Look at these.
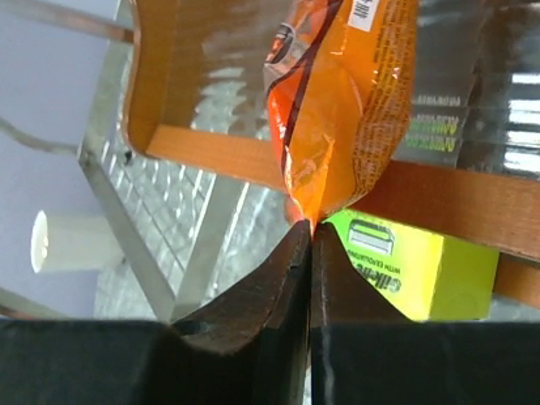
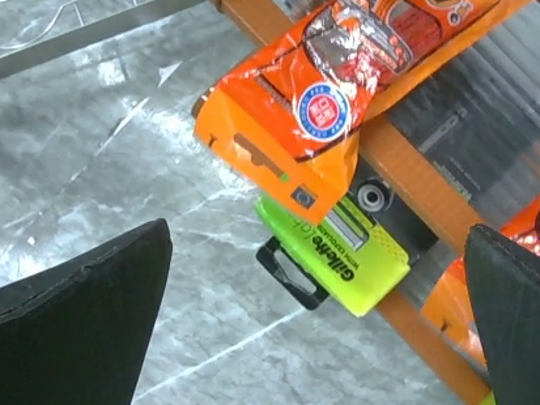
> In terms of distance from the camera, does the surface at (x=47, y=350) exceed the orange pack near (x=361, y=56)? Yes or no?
no
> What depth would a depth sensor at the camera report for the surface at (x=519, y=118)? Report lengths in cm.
28.7cm
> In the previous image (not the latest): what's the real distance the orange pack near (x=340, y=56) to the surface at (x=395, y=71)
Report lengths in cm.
1.7cm
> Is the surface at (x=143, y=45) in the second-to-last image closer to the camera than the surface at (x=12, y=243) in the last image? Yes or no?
yes
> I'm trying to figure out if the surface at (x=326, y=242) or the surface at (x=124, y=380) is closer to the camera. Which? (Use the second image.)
the surface at (x=124, y=380)
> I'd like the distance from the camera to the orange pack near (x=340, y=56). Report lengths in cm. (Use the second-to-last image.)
13.0cm
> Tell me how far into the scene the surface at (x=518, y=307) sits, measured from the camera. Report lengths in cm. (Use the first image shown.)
28.4cm
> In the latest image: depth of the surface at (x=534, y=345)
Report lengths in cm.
9.3cm
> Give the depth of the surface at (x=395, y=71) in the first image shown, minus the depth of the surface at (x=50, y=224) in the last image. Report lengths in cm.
-27.1cm
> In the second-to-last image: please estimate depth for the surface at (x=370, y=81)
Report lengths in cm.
13.3cm
